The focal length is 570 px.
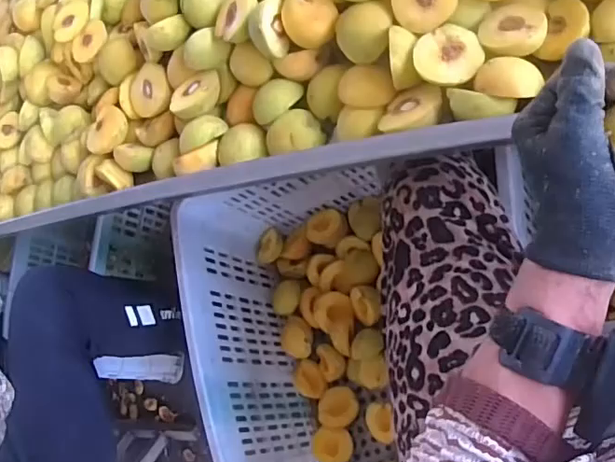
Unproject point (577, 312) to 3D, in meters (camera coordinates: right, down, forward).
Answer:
(0.151, 0.047, 0.295)

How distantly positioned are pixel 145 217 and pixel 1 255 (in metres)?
0.475

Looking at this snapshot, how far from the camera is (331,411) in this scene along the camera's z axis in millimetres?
888

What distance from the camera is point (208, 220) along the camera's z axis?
0.900m

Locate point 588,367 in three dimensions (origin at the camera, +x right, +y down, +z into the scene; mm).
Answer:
(154, 79, 287)

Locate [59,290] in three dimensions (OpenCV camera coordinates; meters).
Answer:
(-0.372, 0.083, 0.780)

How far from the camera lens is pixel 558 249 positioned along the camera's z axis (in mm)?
298

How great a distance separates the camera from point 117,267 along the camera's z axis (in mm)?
1079

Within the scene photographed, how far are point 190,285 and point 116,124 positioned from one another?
252 mm

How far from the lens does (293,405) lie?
2.982 ft

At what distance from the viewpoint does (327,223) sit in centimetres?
93.8

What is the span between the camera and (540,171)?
30.5 cm

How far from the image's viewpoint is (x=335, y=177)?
2.968ft

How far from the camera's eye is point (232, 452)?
2.428 ft
